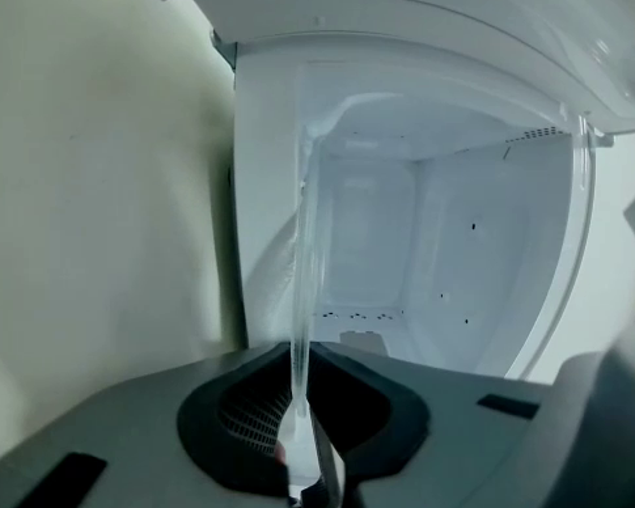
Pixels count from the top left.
Input: Which sits closer to the camera, the spot at <380, 278> or the spot at <142, 163>, in this frame?
Output: In the comparison between the spot at <380, 278> and the spot at <142, 163>, the closer to the camera is the spot at <142, 163>.
Input: The spot at <415, 296> — depth, in mm?
Output: The spot at <415, 296> sits 294 millimeters from the camera.
Input: Given the spot at <252, 90> and the spot at <431, 288>, return the one closer to the camera.
Output: Looking at the spot at <252, 90> and the spot at <431, 288>, the camera sits closer to the spot at <252, 90>.
Input: camera to the spot at <288, 142> longer than camera to the spot at <368, 204>? Reply YES or NO.
Output: NO
Input: Give me the direct distance from the spot at <288, 142> to the spot at <431, 288>. [mm]
Output: From the spot at <288, 142> to the spot at <431, 288> it is 265 millimeters.
